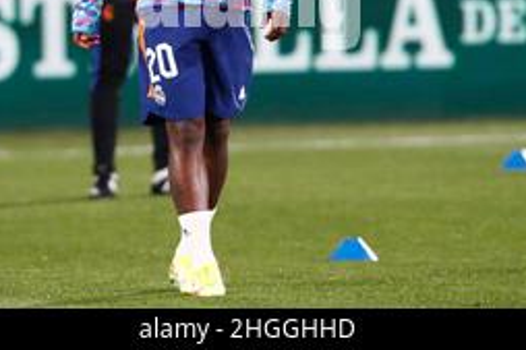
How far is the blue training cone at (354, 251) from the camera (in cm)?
1195.3
